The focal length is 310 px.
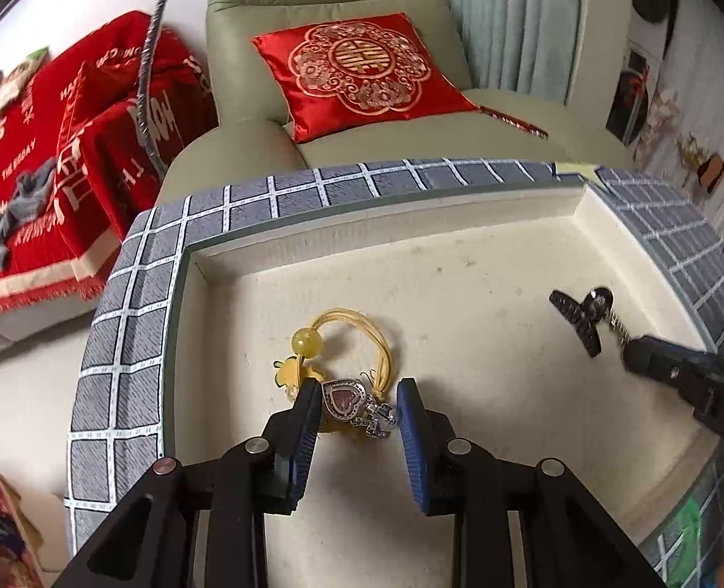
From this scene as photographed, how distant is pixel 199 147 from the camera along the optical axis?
0.44 meters

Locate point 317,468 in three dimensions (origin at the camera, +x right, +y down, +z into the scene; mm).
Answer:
(-18, 71, 112)

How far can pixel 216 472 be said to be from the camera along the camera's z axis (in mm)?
60

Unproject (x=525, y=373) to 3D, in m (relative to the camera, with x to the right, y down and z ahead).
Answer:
(0.080, 0.038, 0.134)

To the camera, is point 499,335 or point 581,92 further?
point 581,92

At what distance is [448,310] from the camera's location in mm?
158

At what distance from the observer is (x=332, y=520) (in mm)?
98

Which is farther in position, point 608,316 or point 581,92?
point 581,92

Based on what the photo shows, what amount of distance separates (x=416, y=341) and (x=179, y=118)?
1030mm

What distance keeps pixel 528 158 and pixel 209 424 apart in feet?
1.85

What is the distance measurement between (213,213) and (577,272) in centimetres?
27.8

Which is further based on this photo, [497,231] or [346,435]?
[497,231]

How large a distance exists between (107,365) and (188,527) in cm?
15.2

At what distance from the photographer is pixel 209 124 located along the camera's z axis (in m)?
0.92

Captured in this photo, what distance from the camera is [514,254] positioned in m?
0.18

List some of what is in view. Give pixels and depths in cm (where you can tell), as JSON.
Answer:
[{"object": "heart pendant", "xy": [344, 399], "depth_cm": 12.2}, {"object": "black clip", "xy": [581, 319], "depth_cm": 13.7}, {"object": "yellow cord", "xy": [356, 337]}, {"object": "cream tray", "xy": [457, 286], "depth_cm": 16.8}, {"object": "yellow bead", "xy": [305, 339], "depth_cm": 13.6}]

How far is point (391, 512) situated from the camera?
10.0 centimetres

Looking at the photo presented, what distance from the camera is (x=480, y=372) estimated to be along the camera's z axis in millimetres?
136
